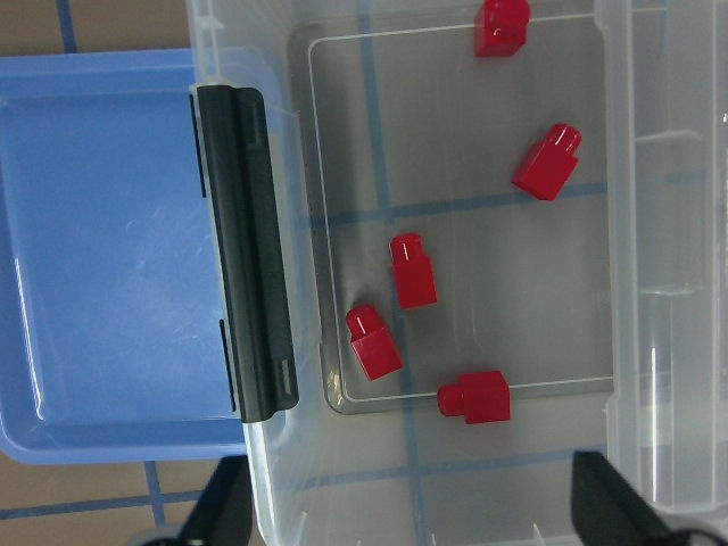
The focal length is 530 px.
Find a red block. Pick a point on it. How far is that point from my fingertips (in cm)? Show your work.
Where the fingertips would meet: pixel (407, 464), depth ~ 16.0 cm
Red block: pixel (547, 167), depth ~ 40.0 cm
Forward = object depth - fingertip depth = 40.0 - 16.0 = 24.0 cm
Right of the fingertips ~ 12.5 cm
Down from the fingertips ~ -13.9 cm
Total distance = sqrt(forward**2 + right**2 + down**2) = sqrt(24.0**2 + 12.5**2 + (-13.9)**2) = 30.4 cm
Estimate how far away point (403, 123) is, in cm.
42.9
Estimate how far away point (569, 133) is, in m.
0.401
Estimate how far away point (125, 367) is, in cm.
46.1
